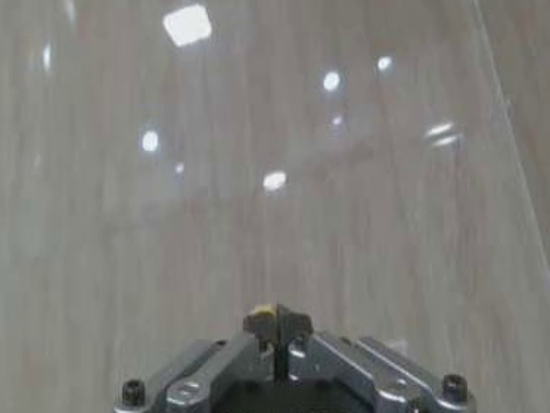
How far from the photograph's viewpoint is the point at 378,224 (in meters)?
0.72

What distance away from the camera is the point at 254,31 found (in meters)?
0.82

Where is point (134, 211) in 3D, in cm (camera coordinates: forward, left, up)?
(80.3, 23.9, -0.5)

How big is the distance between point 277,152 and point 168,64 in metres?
0.24

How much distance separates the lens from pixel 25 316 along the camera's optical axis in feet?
2.66

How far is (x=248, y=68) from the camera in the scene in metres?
0.81

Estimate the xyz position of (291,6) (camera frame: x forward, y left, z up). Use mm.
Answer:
(813, -26, 259)

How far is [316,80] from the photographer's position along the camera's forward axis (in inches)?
30.56

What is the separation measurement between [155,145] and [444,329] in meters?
0.51

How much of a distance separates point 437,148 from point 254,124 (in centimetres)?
28.6

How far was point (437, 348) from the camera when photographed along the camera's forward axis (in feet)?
2.24

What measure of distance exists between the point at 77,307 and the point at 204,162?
28.0cm

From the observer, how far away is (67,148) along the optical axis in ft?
2.80

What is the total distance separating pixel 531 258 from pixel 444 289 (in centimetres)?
11.9

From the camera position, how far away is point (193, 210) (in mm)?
782

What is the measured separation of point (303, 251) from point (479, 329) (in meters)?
0.26

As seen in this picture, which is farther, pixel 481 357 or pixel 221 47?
pixel 221 47

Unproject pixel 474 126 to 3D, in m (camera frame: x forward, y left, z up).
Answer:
(0.711, -0.293, 0.090)

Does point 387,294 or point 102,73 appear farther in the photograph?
point 102,73

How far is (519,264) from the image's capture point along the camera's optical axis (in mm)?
670

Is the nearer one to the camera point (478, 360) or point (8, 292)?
point (478, 360)
